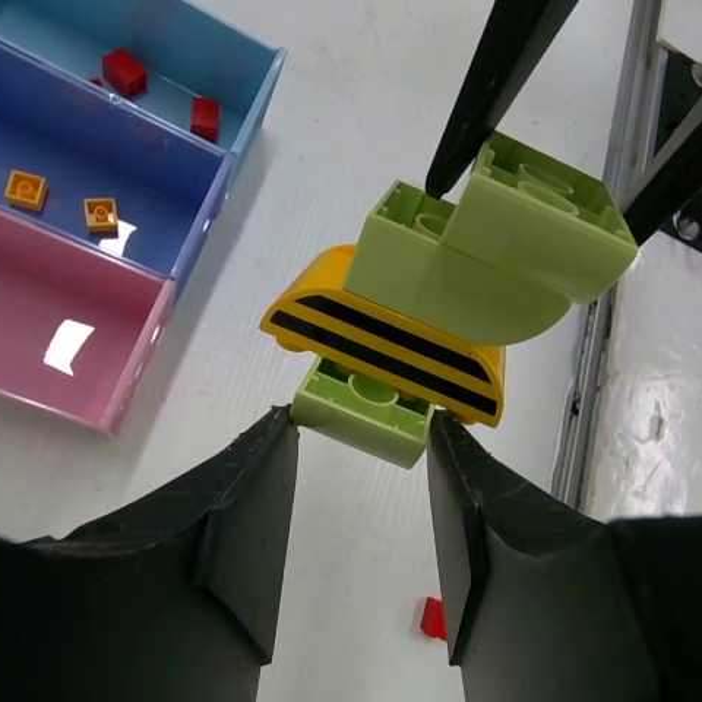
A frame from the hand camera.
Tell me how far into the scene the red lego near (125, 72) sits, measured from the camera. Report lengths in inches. Looks like 13.1 in.
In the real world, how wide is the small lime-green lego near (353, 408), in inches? It's about 0.7 in across.
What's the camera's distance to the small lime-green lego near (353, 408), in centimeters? Approximately 13.1 cm.
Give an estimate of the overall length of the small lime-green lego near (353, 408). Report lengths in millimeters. 31 mm, roughly.
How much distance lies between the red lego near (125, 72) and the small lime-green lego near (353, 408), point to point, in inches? Best guess: 12.0 in.
